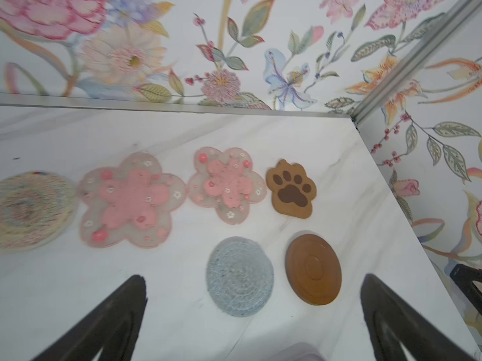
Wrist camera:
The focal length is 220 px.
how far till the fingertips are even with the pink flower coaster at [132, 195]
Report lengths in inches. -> 9.3
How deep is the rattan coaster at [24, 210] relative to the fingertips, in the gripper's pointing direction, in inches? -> 7.0
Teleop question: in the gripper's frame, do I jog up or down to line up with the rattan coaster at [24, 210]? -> down
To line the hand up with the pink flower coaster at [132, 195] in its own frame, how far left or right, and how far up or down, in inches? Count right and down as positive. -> [-7.4, 4.6]
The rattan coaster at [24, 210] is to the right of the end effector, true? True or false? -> false
